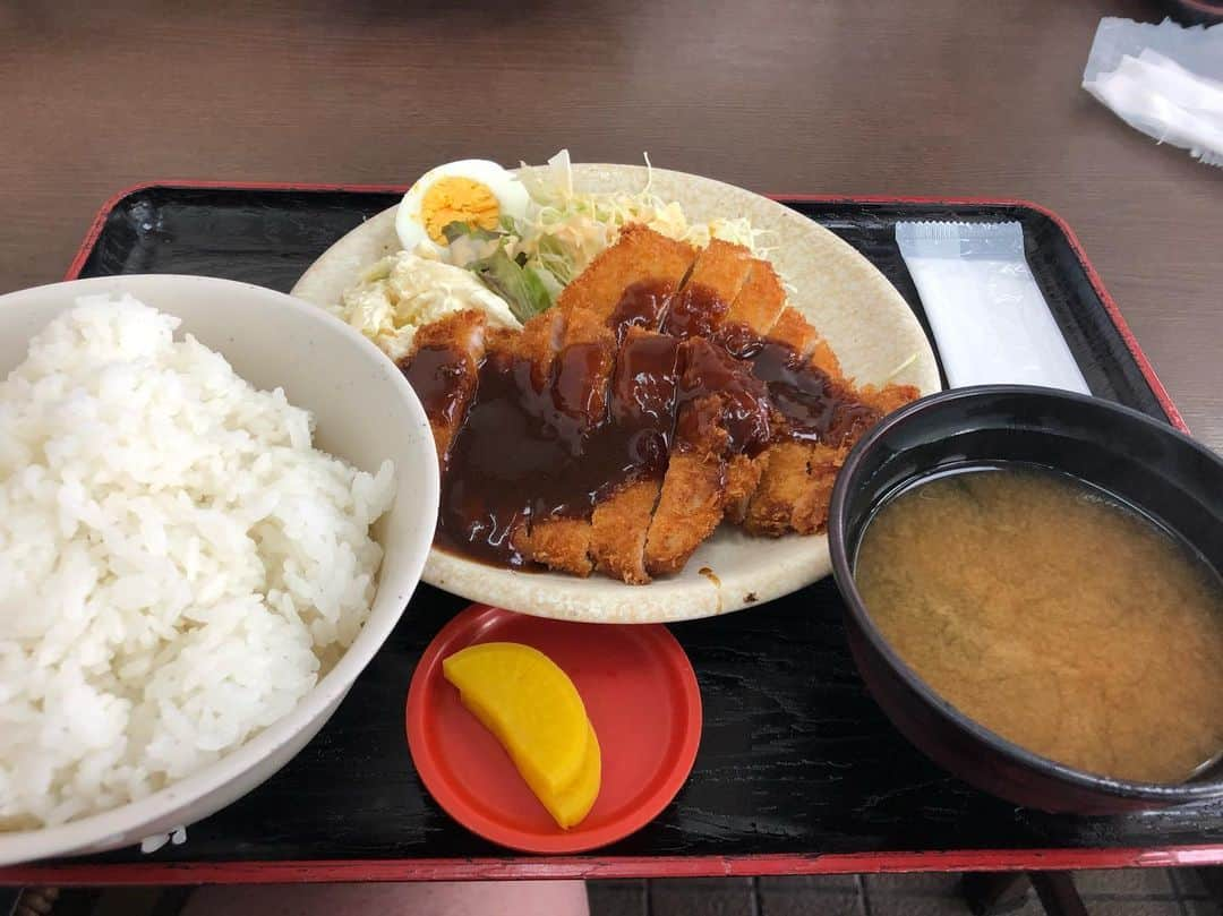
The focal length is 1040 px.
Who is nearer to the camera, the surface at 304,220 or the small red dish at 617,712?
the small red dish at 617,712
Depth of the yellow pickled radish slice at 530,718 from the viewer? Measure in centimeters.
31.5cm
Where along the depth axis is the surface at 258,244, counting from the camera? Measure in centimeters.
49.1cm
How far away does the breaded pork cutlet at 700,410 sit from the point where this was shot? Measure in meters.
0.374m
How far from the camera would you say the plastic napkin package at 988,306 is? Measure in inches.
18.3in
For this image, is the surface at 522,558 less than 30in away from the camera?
yep
